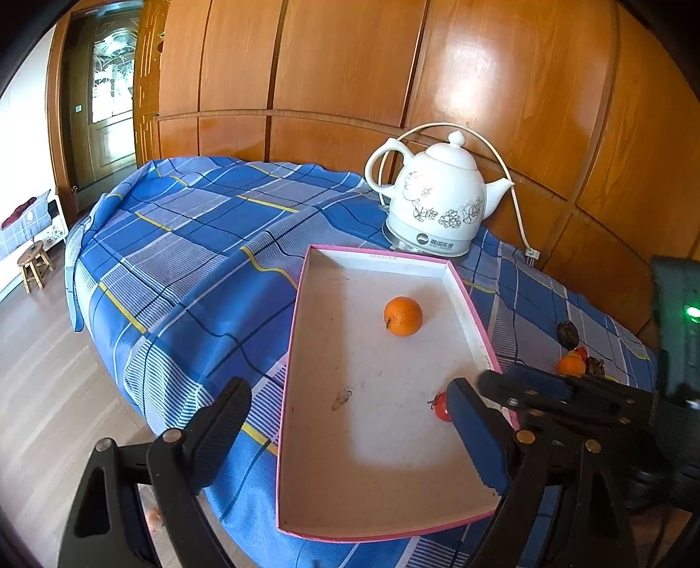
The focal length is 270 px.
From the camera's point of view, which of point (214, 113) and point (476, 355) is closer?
point (476, 355)

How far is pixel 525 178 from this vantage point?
404 millimetres

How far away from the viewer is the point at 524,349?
280 millimetres

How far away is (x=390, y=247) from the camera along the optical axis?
0.402 metres

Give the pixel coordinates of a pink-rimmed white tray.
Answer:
(306, 280)

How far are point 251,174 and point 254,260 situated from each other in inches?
15.23

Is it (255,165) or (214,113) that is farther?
(214,113)

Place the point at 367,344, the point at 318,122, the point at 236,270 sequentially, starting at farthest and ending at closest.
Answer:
the point at 318,122
the point at 236,270
the point at 367,344

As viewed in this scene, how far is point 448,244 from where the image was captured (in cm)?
37.2

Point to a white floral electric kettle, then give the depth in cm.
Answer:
(437,205), 33.6 cm

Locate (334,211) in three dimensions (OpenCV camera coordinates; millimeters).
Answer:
(-21, -156, 431)

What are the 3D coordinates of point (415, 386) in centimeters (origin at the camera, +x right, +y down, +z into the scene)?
(6.1, 7.4, 22.9)

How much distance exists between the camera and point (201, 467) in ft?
0.201

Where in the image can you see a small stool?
[33, 262]

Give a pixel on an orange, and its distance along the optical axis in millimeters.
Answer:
(403,316), 249 millimeters

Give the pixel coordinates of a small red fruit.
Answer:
[440,406]

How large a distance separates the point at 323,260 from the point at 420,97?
1.364ft

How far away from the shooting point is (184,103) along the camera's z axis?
0.667 meters

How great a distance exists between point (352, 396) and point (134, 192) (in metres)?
0.674

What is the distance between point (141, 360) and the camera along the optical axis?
19.9cm

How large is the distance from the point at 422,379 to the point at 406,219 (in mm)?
238

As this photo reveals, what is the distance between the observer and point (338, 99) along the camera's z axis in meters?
0.490
